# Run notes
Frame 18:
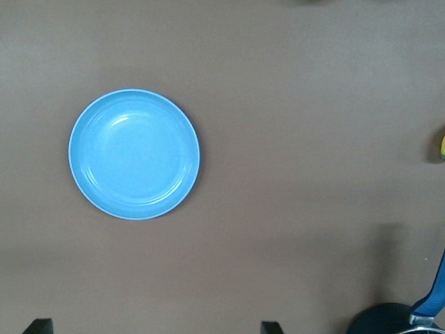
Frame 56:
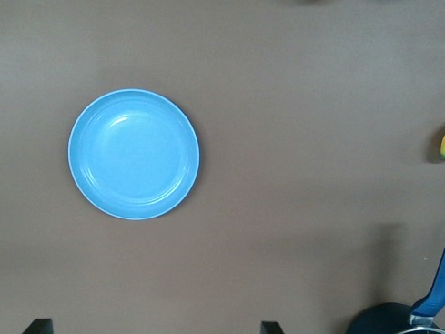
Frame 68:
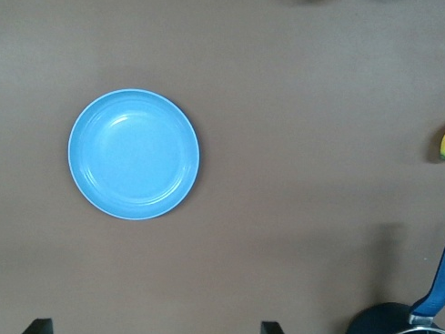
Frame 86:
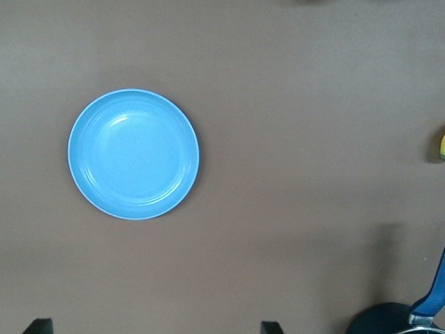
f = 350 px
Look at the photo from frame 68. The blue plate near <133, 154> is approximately 20.2 cm in width.
